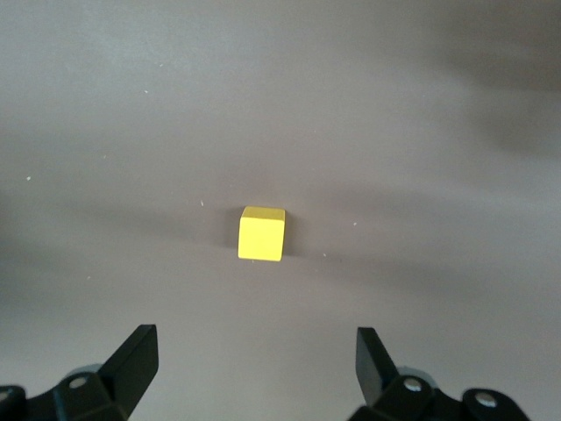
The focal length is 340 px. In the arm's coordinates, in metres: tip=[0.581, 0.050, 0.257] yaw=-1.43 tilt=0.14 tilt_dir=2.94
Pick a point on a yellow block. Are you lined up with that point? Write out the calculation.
Yellow block: at (261, 224)
Going straight down, the gripper lands at: (281, 211)
Error right in the picture: about -0.021 m
Error up in the picture: about -0.008 m
Picture right, in the arm's axes = (cos(yaw), sin(yaw)) = (cos(-1.43), sin(-1.43)) = (0.140, -0.990)
Picture up, in the arm's axes = (-sin(yaw), cos(yaw)) = (0.990, 0.140)
Move = error right * picture right + error up * picture up = -0.021 * (0.140, -0.990) + (-0.008) * (0.990, 0.140) = (-0.011, 0.020) m
Target = tip + move = (0.581, 0.050) + (-0.011, 0.020) = (0.570, 0.070) m
Distance to move = sqrt((-0.011)^2 + 0.020^2) = 0.023 m
Lined up (within 0.02 m)? 0.023 >= 0.02, so no
